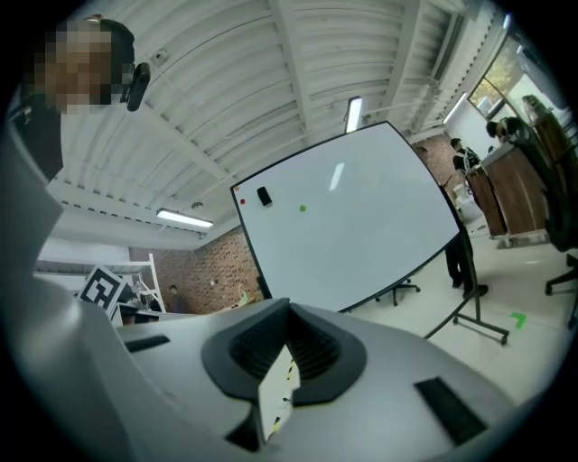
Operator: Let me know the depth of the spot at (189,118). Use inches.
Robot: 43.3 in
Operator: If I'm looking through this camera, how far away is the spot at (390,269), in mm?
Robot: 570 mm
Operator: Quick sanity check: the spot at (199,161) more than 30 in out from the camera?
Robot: Yes
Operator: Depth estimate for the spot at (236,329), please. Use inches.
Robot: 2.4 in
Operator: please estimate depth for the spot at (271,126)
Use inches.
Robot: 68.1 in
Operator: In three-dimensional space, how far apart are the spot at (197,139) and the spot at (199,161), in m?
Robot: 0.300 m
